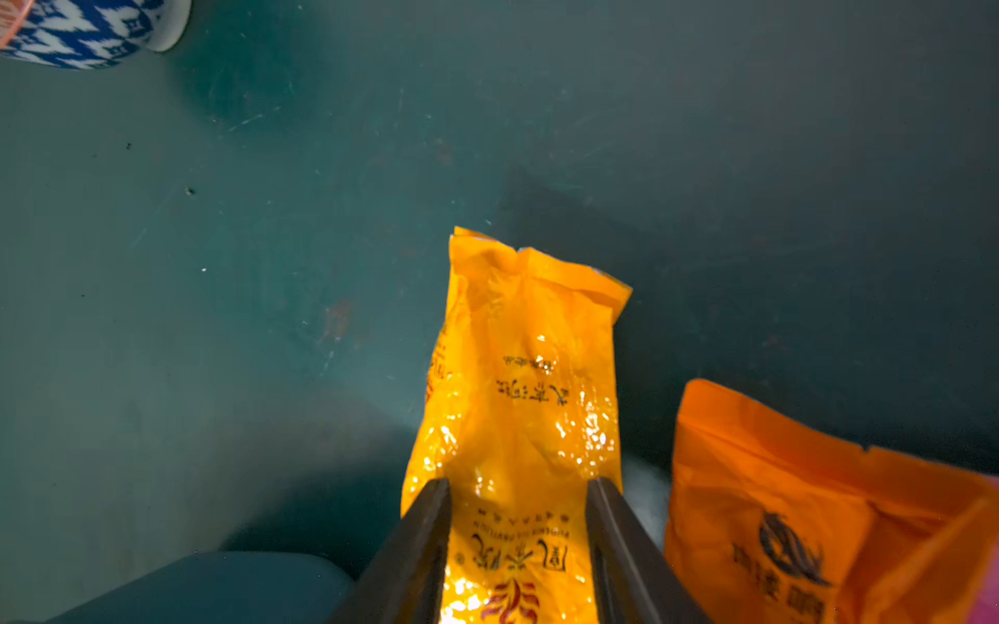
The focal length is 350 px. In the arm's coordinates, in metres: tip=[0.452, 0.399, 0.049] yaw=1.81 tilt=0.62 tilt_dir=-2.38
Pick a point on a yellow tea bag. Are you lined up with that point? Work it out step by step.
Yellow tea bag: pixel (529, 378)
Spot straight below the gripper: (503, 509)
Offset right in the picture ≈ 0.009 m
Offset up in the picture ≈ 0.033 m
Picture right, in the arm's axes = (cos(yaw), sin(yaw)) = (cos(1.81), sin(1.81)) = (-0.237, 0.972)
Picture up, in the arm's axes = (-sin(yaw), cos(yaw)) = (-0.972, -0.237)
Move = offset right · picture right + offset up · picture up = 0.009 · (-0.237, 0.972) + 0.033 · (-0.972, -0.237) = (-0.034, 0.001) m
Goal = tip + move = (0.452, 0.399) + (-0.034, 0.001) = (0.418, 0.400) m
Length of the move = √((-0.034)² + 0.001²) = 0.034 m
Lined up (within 0.02 m)? 0.034 ≥ 0.02, so no
